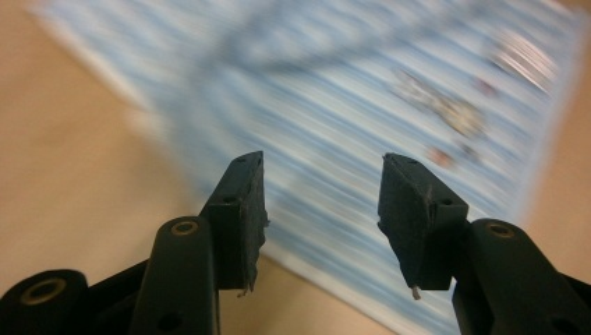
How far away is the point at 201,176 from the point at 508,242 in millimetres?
142

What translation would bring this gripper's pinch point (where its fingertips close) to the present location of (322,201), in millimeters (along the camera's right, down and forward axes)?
(5, 12, 54)

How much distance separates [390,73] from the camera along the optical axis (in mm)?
191

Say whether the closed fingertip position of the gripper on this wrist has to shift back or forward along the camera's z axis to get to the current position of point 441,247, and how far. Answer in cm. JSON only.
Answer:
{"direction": "back", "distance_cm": 3.8}

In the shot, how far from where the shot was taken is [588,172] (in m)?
0.179

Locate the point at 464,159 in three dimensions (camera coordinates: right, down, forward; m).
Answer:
(0.101, -0.004, 0.177)

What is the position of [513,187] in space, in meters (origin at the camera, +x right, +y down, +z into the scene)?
(0.128, 0.012, 0.174)

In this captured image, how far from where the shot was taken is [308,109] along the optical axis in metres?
0.182

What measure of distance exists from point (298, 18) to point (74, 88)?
14.5cm

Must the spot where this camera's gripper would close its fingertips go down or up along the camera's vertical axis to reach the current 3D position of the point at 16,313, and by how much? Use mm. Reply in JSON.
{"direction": "down", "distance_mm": 18}

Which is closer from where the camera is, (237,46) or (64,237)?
(64,237)

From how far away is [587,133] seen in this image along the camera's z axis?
0.186 meters

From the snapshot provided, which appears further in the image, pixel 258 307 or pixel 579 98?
pixel 579 98

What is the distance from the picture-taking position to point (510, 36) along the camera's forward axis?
0.204 meters

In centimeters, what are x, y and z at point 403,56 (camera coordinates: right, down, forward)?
(7.1, -7.2, 19.5)

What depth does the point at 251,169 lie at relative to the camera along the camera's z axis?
0.091m

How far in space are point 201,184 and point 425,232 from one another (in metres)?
0.125

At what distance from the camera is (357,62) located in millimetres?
193

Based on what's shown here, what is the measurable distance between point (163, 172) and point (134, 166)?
0.017 metres

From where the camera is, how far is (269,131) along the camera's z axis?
0.581 ft

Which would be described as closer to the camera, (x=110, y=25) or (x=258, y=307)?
(x=258, y=307)

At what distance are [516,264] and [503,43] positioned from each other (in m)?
0.200

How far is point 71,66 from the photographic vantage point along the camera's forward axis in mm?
182

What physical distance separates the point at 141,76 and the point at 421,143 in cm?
17.4

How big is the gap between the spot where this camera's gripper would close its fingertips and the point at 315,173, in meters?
0.059
